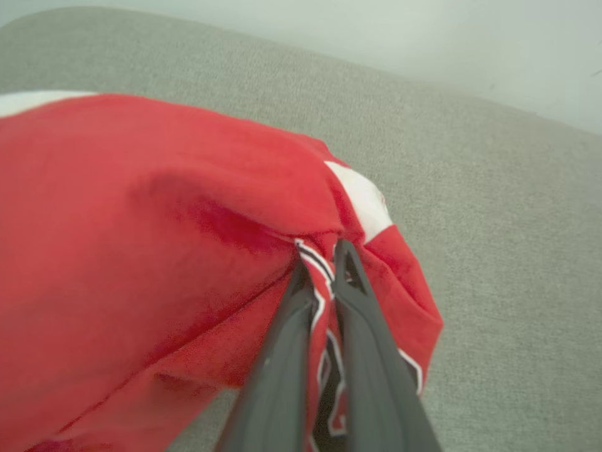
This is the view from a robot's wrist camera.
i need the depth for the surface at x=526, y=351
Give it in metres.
0.152 m

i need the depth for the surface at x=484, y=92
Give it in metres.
0.414 m

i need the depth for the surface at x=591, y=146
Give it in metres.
0.240 m

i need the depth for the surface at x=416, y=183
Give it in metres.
0.193 m

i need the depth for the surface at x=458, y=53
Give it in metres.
0.374 m

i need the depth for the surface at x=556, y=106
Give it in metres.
0.410 m

